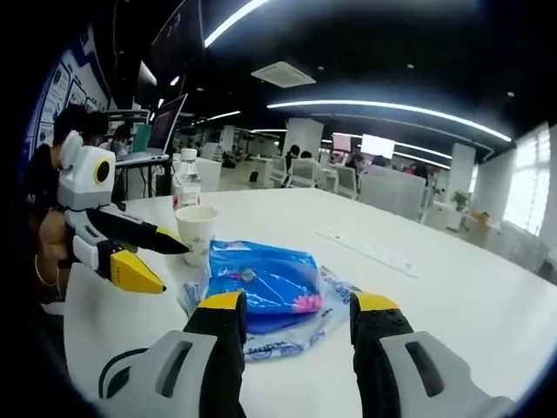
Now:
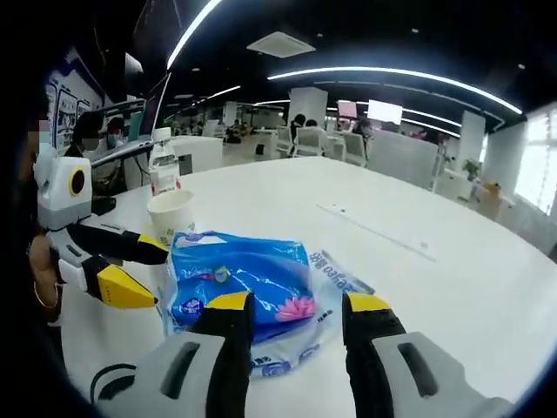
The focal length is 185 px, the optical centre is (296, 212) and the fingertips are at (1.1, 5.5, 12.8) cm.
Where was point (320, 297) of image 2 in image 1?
[324, 296]
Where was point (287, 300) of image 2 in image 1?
[300, 296]
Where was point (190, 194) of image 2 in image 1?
[214, 211]
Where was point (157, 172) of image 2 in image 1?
[182, 187]
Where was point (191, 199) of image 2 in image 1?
[216, 216]
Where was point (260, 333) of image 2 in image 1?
[277, 323]
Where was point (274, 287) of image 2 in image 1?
[290, 286]
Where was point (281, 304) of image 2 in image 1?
[295, 298]
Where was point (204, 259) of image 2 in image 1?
[234, 262]
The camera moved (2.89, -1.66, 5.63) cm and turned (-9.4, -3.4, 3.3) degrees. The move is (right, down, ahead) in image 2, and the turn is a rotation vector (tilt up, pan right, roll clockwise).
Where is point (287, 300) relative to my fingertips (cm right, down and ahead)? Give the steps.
Match in image 1: (300, 296)
Lens distortion: small
Corrected for the turn = (300, 296) rotated by (9.4, 3.4, -3.3) degrees = (314, 261)
Disparity in y = 261 - 300 = -39 px
Pixels from centre = 261 - 212 = 49 px
Depth = (focal length * move down - pixels from centre * move ahead) / disparity = (185 * (-1.66) - 49 * 5.63) / (-39) = (-307.1 - 275.87) / (-39) = -582.97 / (-39) = 14.9 cm
Right of the camera ≈ -0.7 cm
Down from the camera ≈ 7.6 cm
Offset = (right, down, depth) - fingertips = (-0.7, 7.6, 14.9) - (1.1, 5.5, 12.8) = (-1.8, 2.1, 2.1) cm
Between the fingers? no
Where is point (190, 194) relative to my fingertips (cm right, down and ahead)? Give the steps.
Match in image 1: (214, 211)
Lens distortion: too large to triangulate
Depth ≈ 22.5 cm
Right of the camera ≈ -14.7 cm
Down from the camera ≈ -2.5 cm
Offset = (right, down, depth) - fingertips = (-14.7, -2.5, 22.5) - (1.1, 5.5, 12.8) = (-15.8, -8.0, 9.7) cm
Between the fingers? no
